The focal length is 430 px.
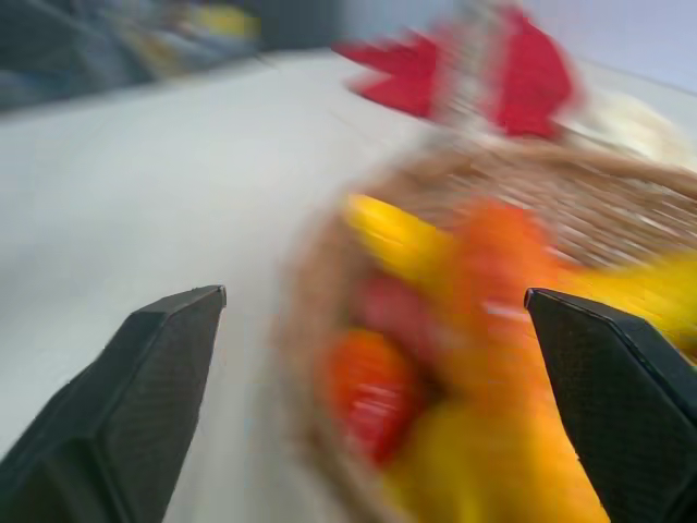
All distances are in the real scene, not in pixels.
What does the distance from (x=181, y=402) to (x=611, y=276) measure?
0.703 ft

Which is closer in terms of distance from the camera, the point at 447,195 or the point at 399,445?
the point at 399,445

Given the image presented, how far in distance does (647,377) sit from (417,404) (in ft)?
0.355

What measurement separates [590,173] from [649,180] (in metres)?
0.025

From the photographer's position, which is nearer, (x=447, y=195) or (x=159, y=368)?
(x=159, y=368)

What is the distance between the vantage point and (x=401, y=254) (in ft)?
0.593

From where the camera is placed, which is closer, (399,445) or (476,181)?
(399,445)

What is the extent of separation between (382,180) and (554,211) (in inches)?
3.90

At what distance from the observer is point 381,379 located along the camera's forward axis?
0.164 meters

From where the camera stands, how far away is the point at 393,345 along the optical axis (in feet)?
0.578

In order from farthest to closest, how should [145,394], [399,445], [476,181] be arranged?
[476,181]
[399,445]
[145,394]

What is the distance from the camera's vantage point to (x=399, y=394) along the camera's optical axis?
0.162 metres

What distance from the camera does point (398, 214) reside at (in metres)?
0.185

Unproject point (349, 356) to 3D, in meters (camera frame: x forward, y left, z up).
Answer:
(0.169, -0.002, -0.038)

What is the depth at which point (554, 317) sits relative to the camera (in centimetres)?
9.0

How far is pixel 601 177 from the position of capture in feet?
0.699

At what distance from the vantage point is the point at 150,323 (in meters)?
0.071

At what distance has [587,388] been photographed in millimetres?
78

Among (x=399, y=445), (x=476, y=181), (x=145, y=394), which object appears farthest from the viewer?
(x=476, y=181)

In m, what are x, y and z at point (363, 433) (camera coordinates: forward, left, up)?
(0.154, -0.007, -0.062)

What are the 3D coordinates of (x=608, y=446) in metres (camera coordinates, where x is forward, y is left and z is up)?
(0.072, -0.045, -0.031)

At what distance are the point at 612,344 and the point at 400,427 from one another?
0.104 m

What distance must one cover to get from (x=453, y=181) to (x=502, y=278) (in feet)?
0.252
